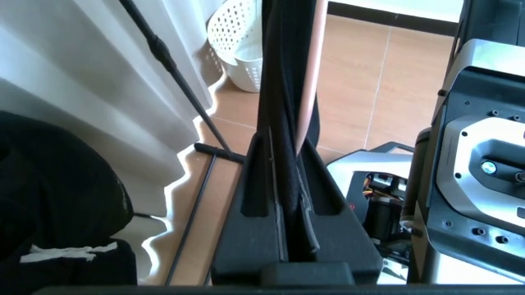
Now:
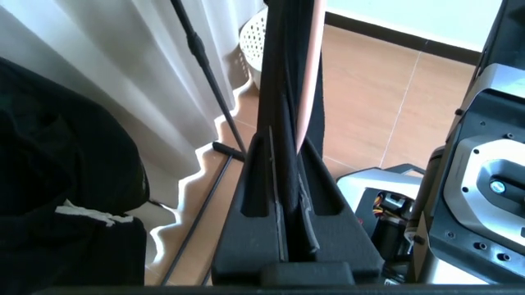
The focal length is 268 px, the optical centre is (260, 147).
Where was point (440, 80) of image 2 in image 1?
[414, 53]
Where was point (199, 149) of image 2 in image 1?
[181, 153]
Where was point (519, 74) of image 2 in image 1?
[499, 49]
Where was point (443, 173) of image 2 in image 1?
[433, 160]
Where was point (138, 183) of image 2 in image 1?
[118, 205]
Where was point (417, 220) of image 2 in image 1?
[412, 209]
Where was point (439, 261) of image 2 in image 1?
[440, 256]
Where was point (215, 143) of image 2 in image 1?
[197, 144]
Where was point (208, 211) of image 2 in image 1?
[199, 215]
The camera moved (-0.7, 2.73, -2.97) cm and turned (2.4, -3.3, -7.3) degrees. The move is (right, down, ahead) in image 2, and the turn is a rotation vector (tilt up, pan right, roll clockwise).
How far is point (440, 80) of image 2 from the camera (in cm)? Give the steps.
Match in image 1: (414, 53)
Lens distortion: small
Without the rotation = (414, 53) rotated by (-2.4, 3.3, 7.3) degrees = (444, 84)
Parallax in x = 444 - 440 = 4 px, too small to triangulate
Depth ≈ 146.0 cm
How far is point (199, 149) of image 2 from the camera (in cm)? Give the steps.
Match in image 1: (181, 153)
Lens distortion: small
Without the rotation = (181, 153) rotated by (-2.4, 3.3, 7.3) degrees = (197, 155)
Parallax in y = 155 - 149 = 6 px, too small to triangulate
Depth ≈ 142.2 cm
